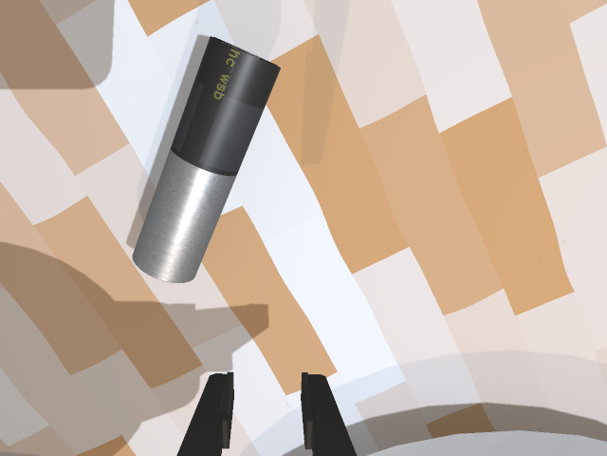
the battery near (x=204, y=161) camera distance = 5.0 inches.
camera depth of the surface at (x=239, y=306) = 6.6 inches.
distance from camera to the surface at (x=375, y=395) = 7.2 inches.
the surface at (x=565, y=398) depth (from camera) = 7.5 inches.
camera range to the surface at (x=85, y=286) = 6.3 inches.
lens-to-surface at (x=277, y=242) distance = 6.3 inches.
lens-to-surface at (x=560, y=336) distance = 7.1 inches.
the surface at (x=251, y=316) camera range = 6.6 inches.
